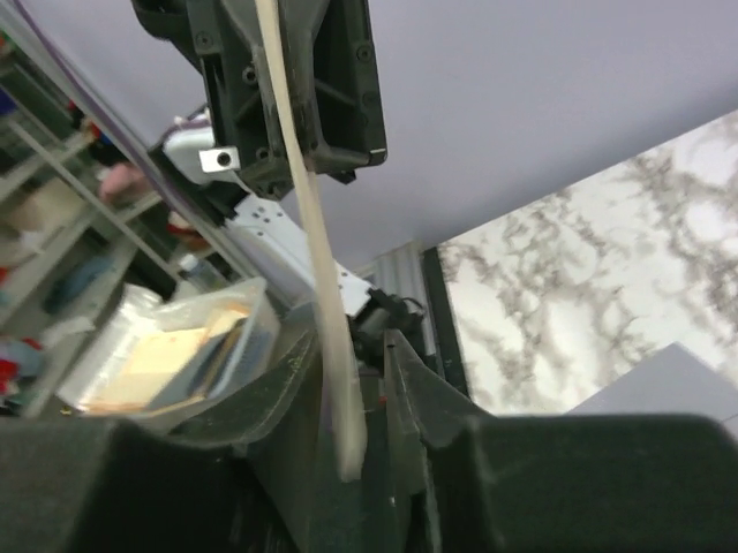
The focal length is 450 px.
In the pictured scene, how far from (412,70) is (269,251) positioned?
34.4cm

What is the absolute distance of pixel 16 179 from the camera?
2.039 meters

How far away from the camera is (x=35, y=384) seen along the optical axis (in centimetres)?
190.8

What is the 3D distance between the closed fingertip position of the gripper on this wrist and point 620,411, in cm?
43.6

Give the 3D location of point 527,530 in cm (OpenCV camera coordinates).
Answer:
(1.0, 1.6, 2.9)

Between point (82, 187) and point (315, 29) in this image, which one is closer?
point (315, 29)

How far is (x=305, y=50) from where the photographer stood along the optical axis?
0.134 meters

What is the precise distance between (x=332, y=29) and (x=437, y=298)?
58.4 centimetres

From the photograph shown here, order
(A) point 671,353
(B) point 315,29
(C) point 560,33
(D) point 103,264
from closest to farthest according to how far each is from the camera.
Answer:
(B) point 315,29 → (A) point 671,353 → (C) point 560,33 → (D) point 103,264

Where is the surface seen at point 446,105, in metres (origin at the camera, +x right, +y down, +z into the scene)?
(0.116, -0.269, 0.698)

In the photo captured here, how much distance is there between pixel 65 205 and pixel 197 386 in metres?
2.189

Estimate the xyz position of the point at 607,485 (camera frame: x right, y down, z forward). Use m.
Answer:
(0.016, 0.014, 0.031)

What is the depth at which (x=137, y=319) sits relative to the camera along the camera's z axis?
96.5 cm

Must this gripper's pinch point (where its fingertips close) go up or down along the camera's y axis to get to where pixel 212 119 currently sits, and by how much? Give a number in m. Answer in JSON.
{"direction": "up", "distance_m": 0.089}

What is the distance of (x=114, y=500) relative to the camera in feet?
0.118

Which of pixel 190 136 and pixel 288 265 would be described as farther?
pixel 288 265

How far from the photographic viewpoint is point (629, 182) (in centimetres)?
69.1

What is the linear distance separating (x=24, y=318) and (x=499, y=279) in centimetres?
249.7

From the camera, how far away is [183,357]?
867mm

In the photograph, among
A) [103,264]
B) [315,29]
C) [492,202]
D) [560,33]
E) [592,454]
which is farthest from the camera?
[103,264]

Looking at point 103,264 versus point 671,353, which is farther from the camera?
point 103,264

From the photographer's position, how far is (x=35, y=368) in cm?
191.5

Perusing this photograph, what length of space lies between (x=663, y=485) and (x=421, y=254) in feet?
2.690

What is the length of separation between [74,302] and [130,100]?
2.148 metres

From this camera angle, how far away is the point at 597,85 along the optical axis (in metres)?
0.687

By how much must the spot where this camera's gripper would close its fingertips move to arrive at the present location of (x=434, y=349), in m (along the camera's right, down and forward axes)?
(0.097, 0.084, 0.514)

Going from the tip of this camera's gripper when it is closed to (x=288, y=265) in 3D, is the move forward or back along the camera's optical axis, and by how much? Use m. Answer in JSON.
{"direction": "forward", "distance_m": 0.408}
